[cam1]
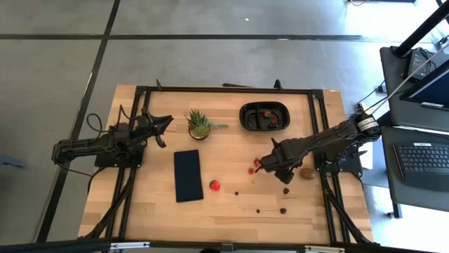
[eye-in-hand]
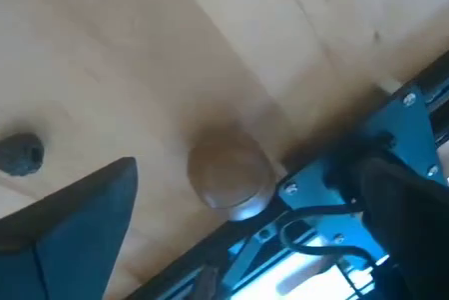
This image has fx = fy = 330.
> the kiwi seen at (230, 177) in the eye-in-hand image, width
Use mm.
47 mm
